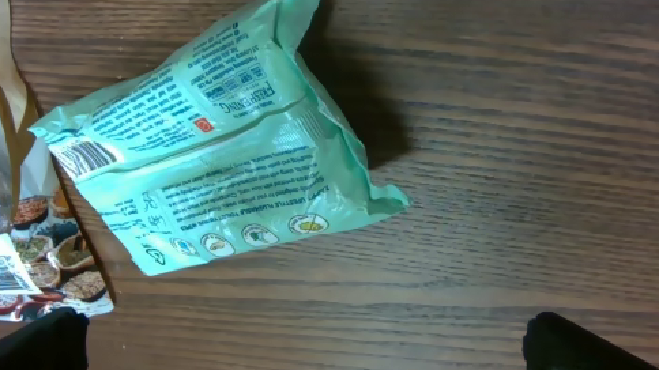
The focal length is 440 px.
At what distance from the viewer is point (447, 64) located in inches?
5.27

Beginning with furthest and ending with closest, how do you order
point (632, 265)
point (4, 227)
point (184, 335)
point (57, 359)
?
point (184, 335), point (4, 227), point (632, 265), point (57, 359)

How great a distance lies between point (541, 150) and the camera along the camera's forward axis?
0.142 metres

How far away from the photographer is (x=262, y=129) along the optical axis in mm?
128

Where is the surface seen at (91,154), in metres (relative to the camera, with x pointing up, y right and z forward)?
(0.011, -0.085, 0.154)

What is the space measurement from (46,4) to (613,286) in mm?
225

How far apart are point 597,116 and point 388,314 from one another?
0.364ft

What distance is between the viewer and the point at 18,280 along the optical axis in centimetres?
19.3

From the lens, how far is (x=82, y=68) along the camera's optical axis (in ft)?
0.523

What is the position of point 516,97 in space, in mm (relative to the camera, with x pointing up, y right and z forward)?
(27, 57, 135)

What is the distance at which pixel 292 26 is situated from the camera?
0.112 metres

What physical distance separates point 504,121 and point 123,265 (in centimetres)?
18.1

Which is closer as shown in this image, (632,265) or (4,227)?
(632,265)

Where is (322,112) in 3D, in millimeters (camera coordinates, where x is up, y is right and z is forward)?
(20, -2, 119)

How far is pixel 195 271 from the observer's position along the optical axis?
20.3cm

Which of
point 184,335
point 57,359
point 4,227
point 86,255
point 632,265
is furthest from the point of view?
point 184,335

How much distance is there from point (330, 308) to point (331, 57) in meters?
0.111

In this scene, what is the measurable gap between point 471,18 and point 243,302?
154mm

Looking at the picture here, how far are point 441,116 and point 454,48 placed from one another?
2.2 cm

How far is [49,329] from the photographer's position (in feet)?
0.266

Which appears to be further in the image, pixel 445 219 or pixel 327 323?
pixel 327 323

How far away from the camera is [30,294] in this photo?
0.201 m

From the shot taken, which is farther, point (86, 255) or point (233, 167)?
point (86, 255)
